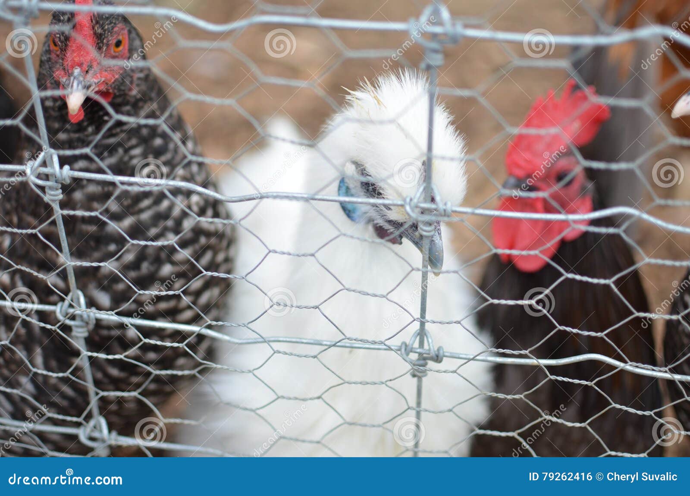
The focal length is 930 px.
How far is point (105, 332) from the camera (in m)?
0.446
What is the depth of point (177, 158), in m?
0.453
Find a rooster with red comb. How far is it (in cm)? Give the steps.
Location: (566, 301)
Edges: (552, 91), (577, 455)
Size in pixels = √((577 - 552)² + (455 - 91)²) = 365 px
Real size ≈ 18.0 cm
Depth = focal length · real size / size in pixels = 930 · 18.0 / 365 = 45.9 cm
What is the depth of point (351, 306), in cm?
41.3
